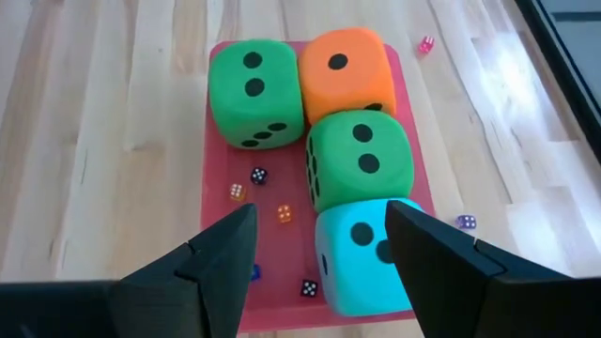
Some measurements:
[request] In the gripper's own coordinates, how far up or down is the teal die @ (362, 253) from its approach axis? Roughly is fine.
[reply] 8cm down
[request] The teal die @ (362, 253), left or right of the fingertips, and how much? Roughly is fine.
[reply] 3cm right
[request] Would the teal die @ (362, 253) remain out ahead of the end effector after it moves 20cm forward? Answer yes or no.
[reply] no
